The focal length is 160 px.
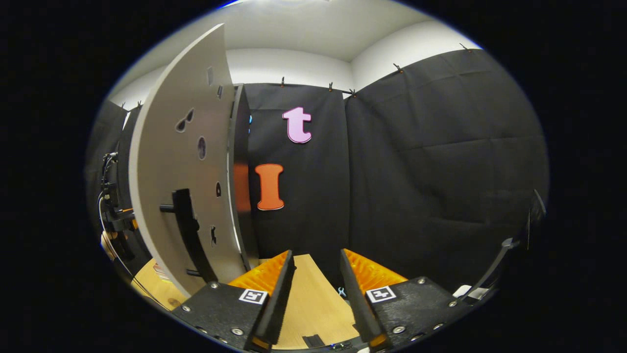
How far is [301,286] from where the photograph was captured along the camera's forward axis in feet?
1.970

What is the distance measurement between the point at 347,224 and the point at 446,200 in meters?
0.758

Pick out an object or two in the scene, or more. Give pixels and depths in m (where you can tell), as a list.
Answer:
- brown coaster [173, 303]
- wooden table [308, 299]: 0.494 m
- door [172, 162]

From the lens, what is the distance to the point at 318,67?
1.566 meters

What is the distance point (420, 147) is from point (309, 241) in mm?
977

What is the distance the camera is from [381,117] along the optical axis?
87.7 centimetres

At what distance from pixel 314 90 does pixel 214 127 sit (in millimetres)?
1083

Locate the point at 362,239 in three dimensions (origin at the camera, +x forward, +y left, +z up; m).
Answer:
(1.009, -0.340, -0.483)

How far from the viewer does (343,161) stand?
112.4 cm

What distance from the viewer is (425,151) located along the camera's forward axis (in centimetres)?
61.5

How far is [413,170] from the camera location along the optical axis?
0.693 m

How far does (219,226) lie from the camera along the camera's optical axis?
30.5 centimetres

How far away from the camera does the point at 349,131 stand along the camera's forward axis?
3.885 ft

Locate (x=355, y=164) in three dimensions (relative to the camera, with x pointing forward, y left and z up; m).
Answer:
(1.129, -0.307, 0.125)

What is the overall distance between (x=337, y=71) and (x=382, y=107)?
55.73 inches

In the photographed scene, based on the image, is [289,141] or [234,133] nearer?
[234,133]

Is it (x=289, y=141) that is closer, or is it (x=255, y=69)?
(x=289, y=141)

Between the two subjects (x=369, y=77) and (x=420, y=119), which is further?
(x=369, y=77)
